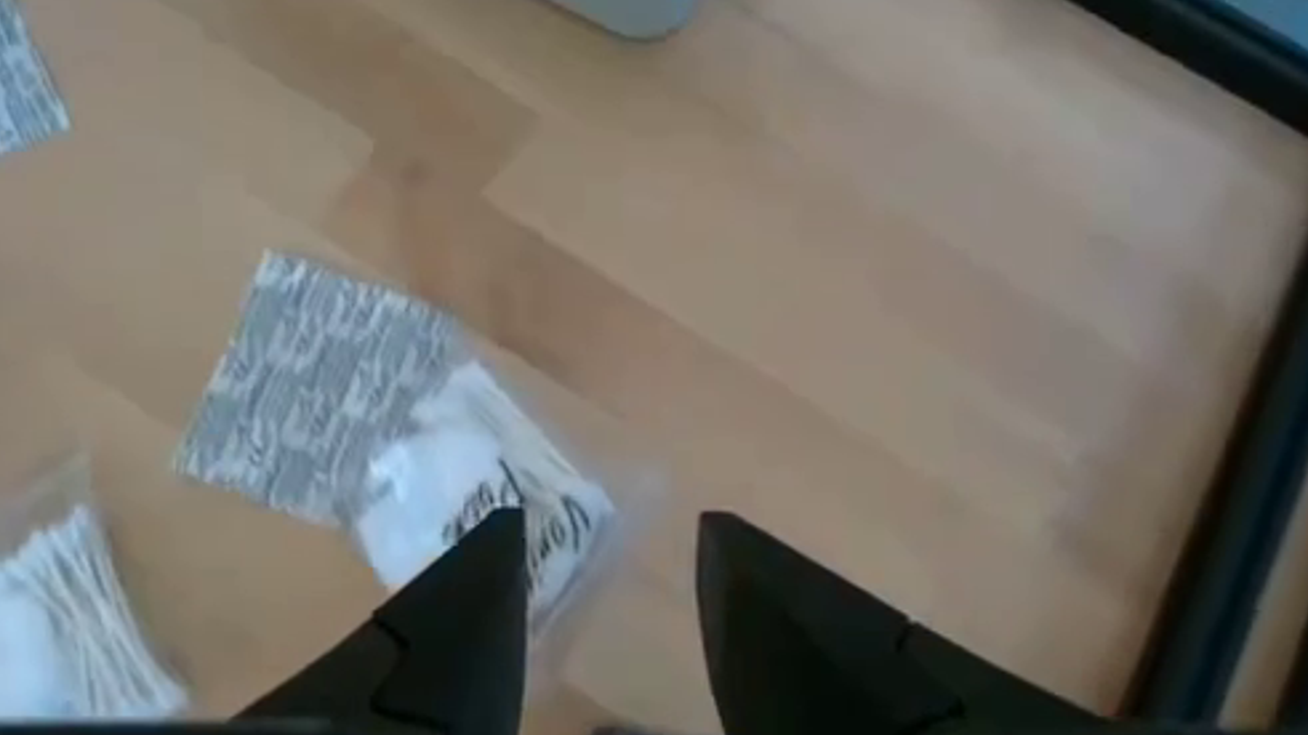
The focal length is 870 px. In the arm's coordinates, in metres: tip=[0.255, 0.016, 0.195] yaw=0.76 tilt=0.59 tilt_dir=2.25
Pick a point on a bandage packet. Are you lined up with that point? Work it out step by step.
Bandage packet: at (363, 424)
Going straight down, the gripper lands at: (535, 588)
Offset right in the image ≈ -0.064 m
Offset up in the image ≈ 0.060 m
Image right, in the arm's axes = (cos(yaw), sin(yaw)) = (cos(0.76), sin(0.76)) = (0.725, 0.689)
Image up, in the arm's axes = (-sin(yaw), cos(yaw)) = (-0.689, 0.725)
Move = offset right * image right + offset up * image up = -0.064 * (0.725, 0.689) + 0.060 * (-0.689, 0.725) = (-0.088, -0.001) m
New position = tip + move = (0.255, 0.016) + (-0.088, -0.001) = (0.167, 0.015) m
Length of the move = sqrt((-0.088)^2 + (-0.001)^2) = 0.088 m
Lined up (within 0.02 m)? 0.088 >= 0.02, so no
